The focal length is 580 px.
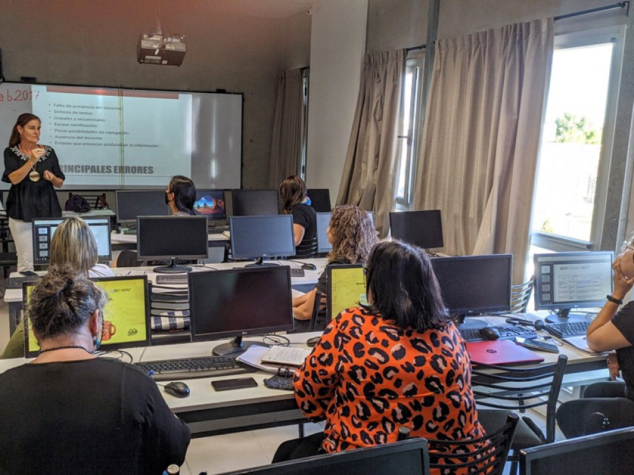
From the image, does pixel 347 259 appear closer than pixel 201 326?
No

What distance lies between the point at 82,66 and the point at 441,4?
4.64 metres

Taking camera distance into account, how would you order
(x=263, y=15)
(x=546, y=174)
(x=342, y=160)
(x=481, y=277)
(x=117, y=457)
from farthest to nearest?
(x=263, y=15), (x=342, y=160), (x=546, y=174), (x=481, y=277), (x=117, y=457)

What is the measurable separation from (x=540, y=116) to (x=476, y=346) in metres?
1.93

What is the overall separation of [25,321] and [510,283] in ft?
7.68

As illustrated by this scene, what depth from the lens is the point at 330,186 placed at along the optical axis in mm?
6864

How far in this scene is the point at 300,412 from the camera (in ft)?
8.10

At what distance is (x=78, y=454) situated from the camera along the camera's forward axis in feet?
4.53

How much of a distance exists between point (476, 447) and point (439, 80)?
369 cm

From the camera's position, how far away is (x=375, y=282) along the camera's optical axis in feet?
6.23

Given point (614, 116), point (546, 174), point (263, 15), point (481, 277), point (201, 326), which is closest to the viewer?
point (201, 326)

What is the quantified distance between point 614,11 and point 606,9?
5 centimetres

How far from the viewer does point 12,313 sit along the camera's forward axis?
3.30m

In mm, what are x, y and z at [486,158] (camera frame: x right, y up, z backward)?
(1270, 597, -4412)

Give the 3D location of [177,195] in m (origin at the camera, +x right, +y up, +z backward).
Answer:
(-1.08, 0.33, -4.38)

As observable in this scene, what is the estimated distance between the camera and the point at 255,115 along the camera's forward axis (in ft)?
27.5

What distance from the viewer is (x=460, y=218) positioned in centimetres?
471

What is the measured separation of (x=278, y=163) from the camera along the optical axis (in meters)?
8.38

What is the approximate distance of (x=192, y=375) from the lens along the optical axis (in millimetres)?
2314

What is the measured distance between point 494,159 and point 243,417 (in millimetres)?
2707

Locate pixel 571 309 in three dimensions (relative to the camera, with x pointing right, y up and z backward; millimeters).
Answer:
(1471, -420, -3437)

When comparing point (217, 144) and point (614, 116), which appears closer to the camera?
point (614, 116)
